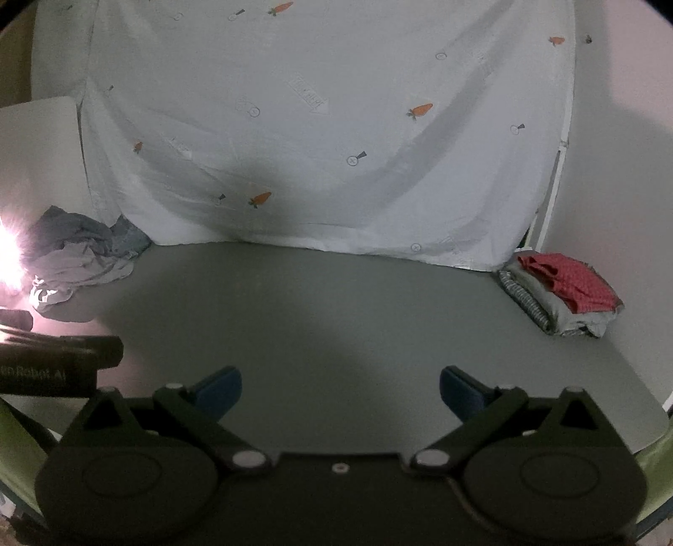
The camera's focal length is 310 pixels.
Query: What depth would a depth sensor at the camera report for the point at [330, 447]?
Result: 15.0 inches
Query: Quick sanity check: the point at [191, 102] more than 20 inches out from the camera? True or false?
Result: true
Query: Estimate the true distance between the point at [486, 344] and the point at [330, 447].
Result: 15.0 inches
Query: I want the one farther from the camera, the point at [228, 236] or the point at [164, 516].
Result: the point at [228, 236]
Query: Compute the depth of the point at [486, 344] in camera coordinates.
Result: 22.9 inches
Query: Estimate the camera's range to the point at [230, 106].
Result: 27.4 inches
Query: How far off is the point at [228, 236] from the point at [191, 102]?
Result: 16.5 inches
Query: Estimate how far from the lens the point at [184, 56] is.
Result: 24.3 inches
